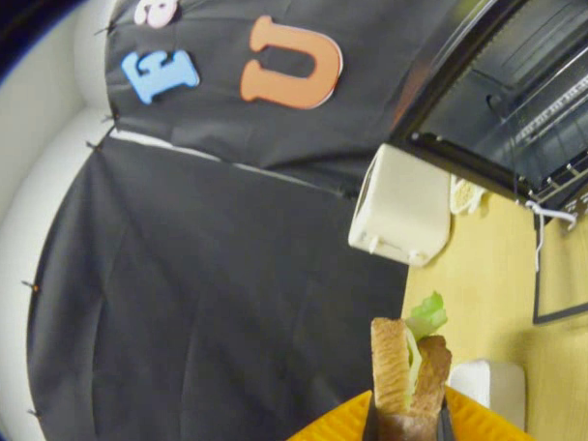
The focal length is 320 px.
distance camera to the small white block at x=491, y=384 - 18.2 cm
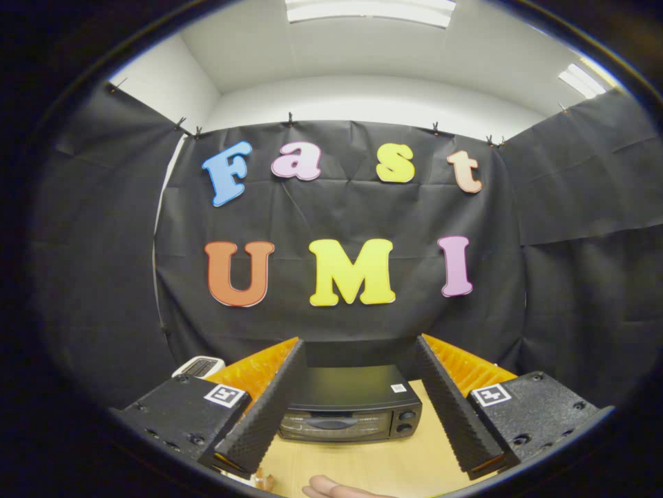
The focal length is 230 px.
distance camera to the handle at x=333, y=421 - 32.2 cm
